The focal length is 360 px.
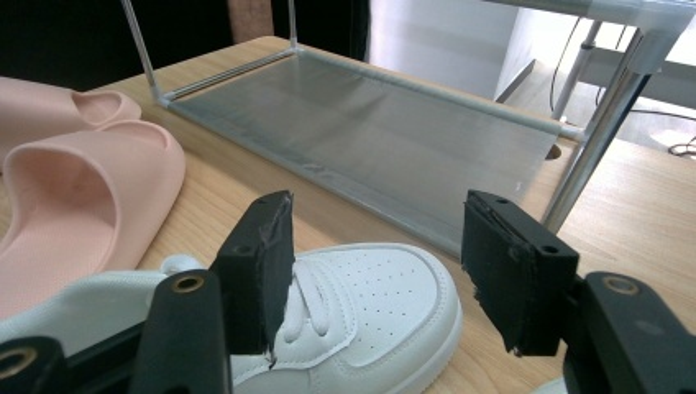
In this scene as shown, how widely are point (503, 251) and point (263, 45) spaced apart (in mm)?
671

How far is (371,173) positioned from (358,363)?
0.225 m

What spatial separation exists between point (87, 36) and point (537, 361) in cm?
138.8

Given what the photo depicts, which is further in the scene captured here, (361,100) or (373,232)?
(361,100)

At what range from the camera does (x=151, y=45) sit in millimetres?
1247

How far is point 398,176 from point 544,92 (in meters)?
1.996

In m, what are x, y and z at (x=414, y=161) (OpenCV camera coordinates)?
(0.072, -0.037, 0.383)

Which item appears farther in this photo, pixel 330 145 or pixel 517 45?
pixel 517 45

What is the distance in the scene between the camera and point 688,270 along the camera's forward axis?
28.2 centimetres

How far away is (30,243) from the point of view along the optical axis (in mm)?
265

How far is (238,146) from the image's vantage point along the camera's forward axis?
40.3 centimetres

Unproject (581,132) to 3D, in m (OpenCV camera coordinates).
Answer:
(0.279, -0.076, 0.420)

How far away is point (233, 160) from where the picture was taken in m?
0.383

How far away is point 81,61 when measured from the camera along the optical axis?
109.8 centimetres

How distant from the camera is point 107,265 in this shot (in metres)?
0.245

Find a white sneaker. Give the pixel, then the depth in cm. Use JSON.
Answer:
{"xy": [361, 316], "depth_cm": 17.9}

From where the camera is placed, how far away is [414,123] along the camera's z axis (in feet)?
1.450

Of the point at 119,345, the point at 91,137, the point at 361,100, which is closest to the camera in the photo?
the point at 119,345
